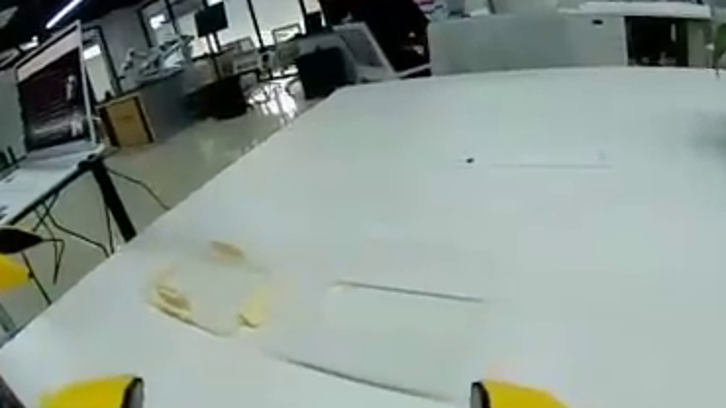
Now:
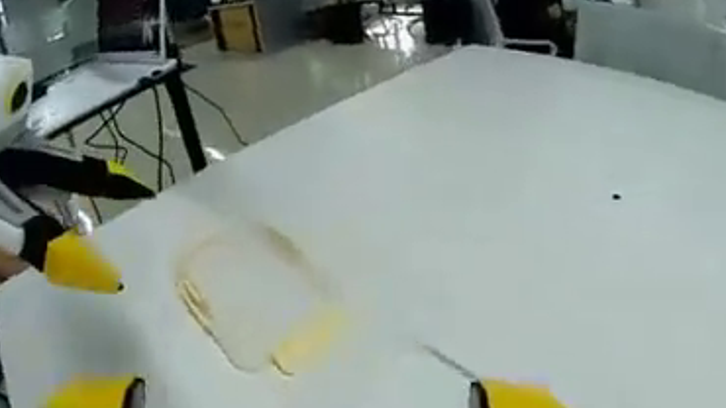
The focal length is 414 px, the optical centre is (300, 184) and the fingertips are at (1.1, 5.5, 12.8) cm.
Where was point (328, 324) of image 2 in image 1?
[277, 289]
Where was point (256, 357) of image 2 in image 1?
[230, 324]
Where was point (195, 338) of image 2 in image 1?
[176, 328]
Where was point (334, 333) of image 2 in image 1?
[282, 293]
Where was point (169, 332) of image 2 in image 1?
[153, 330]
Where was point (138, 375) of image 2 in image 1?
[135, 374]
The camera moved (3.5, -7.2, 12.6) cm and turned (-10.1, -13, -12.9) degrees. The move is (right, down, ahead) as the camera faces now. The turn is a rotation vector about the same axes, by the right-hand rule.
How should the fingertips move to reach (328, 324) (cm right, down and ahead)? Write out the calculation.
Match in image 1: (277, 289)
Lens distortion: small
With the camera's turn undone = (277, 289) rotated by (10.1, 13, 12.9) degrees = (356, 218)
Parallax in y = 218 - 324 = -106 px
Pixels from centre = 218 - 184 = 34 px
Depth = (focal length · move down - pixels from centre · move ahead) / parallax = (414 · (-7.2) - 34 · 12.6) / (-106) = (-2980.8 - 428.4) / (-106) = -3409.2 / (-106) = 32.2 cm
Right of the camera ≈ 2.3 cm
Down from the camera ≈ 11.4 cm
From the fingertips = (right, down, depth) - fingertips = (2.3, 11.4, 32.2) - (1.1, 5.5, 12.8) = (1.2, 5.9, 19.4) cm
Between the fingers? no
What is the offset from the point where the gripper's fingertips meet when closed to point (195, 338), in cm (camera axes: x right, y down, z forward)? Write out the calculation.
Match in image 1: (176, 328)
Lens distortion: large, but it has little effect on this depth
With the camera's turn undone = (176, 328) rotated by (10.1, 13, 12.9) degrees = (257, 228)
Parallax in y = 228 - 338 = -110 px
Pixels from centre = 228 - 184 = 44 px
Depth = (focal length · move down - pixels from centre · move ahead) / parallax = (414 · (-7.2) - 44 · 12.6) / (-110) = (-2980.8 - 554.4) / (-110) = -3535.2 / (-110) = 32.1 cm
Right of the camera ≈ -8.8 cm
Down from the camera ≈ 12.8 cm
From the fingertips = (right, down, depth) - fingertips = (-8.8, 12.8, 32.1) - (1.1, 5.5, 12.8) = (-9.9, 7.3, 19.3) cm
Between the fingers? no
